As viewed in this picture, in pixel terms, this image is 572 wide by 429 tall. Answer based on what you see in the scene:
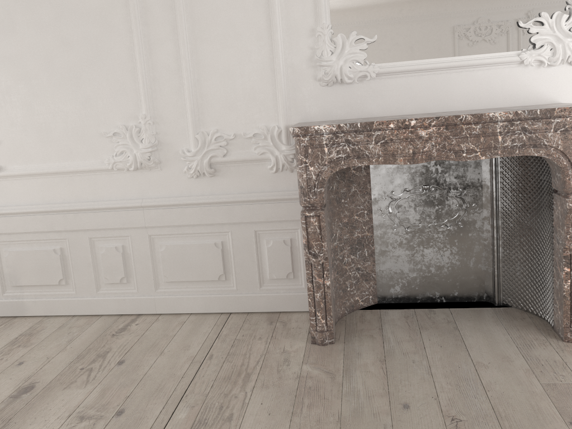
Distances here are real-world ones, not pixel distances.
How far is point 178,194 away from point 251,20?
1206 mm

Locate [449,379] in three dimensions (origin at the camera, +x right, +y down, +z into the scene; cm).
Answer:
(79, 79, 244)

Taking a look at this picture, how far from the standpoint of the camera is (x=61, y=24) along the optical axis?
311cm

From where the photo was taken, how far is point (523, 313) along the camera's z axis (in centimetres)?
304

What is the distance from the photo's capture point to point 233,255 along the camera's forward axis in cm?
330

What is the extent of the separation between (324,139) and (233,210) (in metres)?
0.90

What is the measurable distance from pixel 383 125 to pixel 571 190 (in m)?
0.99

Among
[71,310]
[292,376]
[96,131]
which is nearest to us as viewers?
[292,376]

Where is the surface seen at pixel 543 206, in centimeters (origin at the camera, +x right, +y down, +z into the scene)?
(145, -5, 279)

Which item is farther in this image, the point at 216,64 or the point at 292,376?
the point at 216,64

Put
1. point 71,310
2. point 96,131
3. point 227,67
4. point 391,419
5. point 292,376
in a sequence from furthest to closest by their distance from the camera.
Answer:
point 71,310, point 96,131, point 227,67, point 292,376, point 391,419

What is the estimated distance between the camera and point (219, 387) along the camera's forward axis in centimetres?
254

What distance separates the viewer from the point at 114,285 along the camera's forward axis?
3491 mm

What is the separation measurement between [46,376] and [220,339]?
0.96 meters

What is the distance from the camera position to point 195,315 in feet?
11.2

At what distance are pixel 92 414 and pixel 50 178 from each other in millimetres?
1679

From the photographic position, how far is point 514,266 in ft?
10.0

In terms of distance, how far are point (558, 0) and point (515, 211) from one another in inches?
48.1

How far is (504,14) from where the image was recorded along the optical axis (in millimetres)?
2747

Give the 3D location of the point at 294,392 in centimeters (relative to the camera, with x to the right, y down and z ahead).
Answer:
(4, 85, 244)

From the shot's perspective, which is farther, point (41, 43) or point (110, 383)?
point (41, 43)

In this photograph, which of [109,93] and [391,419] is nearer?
[391,419]

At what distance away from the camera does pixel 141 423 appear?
2.31m
